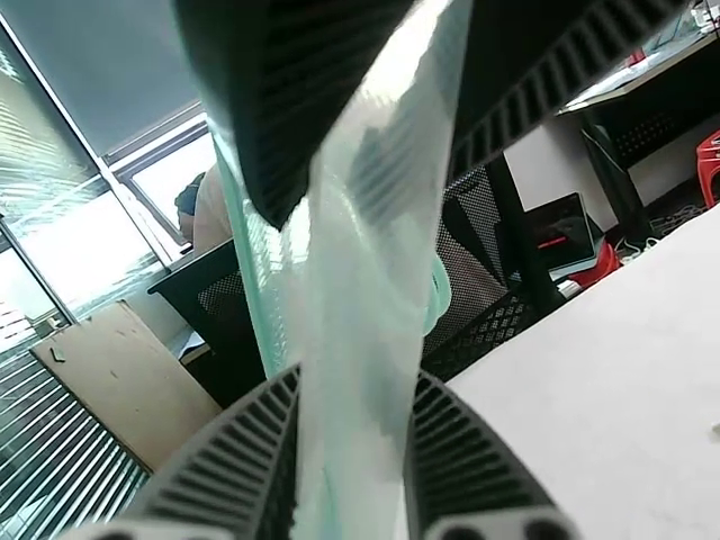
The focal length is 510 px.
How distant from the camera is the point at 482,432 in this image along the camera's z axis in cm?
10.4

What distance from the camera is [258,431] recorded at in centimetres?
10.2

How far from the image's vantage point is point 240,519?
84 mm

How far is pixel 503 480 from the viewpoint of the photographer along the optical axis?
92 millimetres

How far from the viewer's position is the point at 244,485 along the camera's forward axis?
3.56 inches

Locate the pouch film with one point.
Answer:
(360, 281)

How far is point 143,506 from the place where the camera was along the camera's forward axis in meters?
0.082

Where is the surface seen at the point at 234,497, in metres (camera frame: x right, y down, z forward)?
(-0.021, 0.038, 0.088)

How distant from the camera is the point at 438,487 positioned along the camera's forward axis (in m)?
0.093

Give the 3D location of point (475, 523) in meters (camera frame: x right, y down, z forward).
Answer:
(0.018, 0.037, 0.077)

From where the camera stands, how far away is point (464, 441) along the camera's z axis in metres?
0.102
